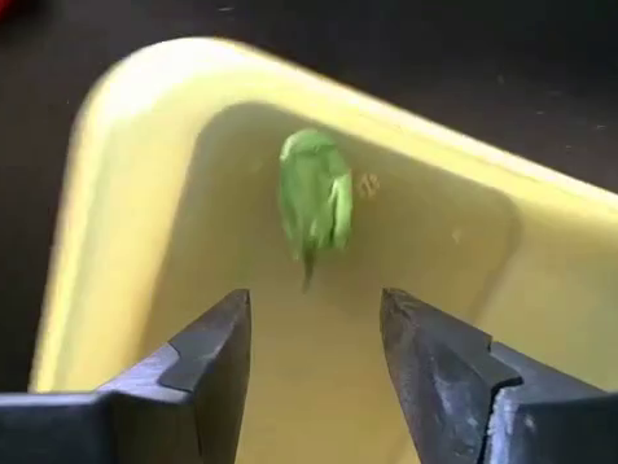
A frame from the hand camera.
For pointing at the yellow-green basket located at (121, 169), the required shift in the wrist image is up.
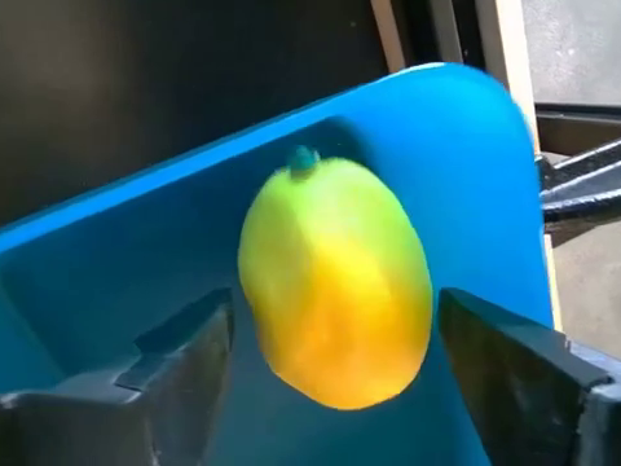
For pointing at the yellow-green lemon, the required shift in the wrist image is up.
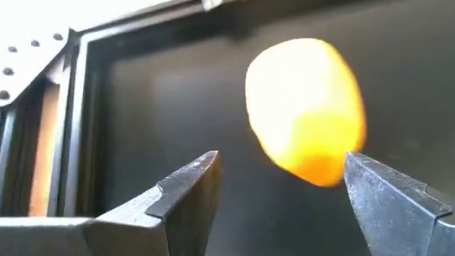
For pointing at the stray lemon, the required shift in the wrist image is up.
